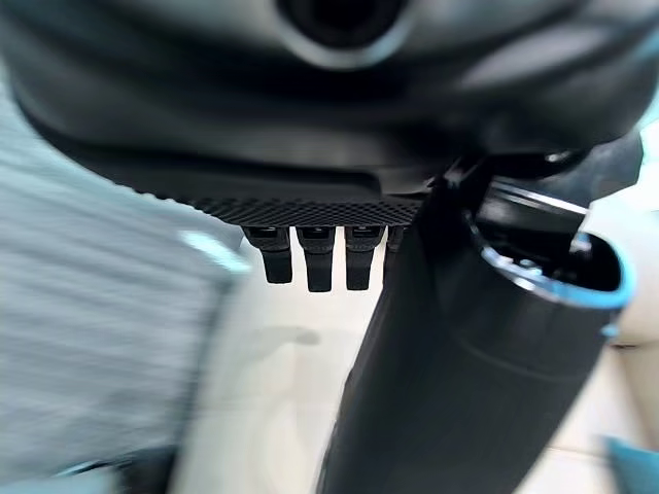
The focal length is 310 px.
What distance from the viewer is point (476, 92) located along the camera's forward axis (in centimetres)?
5.1

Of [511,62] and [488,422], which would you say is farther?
[488,422]

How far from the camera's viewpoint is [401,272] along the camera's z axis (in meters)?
0.073

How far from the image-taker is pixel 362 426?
0.279ft

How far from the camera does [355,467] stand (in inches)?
3.45

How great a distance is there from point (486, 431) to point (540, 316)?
0.109ft

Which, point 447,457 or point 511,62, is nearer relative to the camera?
point 511,62

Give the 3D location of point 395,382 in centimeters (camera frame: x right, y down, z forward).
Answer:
(1.2, 3.0, 7.5)

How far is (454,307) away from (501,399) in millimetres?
24

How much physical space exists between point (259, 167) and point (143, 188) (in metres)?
0.030

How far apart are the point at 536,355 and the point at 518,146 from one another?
4.0 centimetres

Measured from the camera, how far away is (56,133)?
0.058m

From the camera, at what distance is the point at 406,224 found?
91mm

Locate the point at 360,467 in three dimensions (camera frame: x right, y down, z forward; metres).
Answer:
(0.005, 0.058, 0.087)

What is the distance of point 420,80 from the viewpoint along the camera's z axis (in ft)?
0.166

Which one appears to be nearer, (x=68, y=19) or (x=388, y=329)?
(x=68, y=19)

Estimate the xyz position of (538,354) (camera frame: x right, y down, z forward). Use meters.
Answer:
(0.037, 0.018, 0.060)

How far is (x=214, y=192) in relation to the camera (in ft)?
0.242

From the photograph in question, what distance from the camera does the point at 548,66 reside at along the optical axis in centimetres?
4.7

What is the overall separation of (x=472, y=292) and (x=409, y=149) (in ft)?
0.098
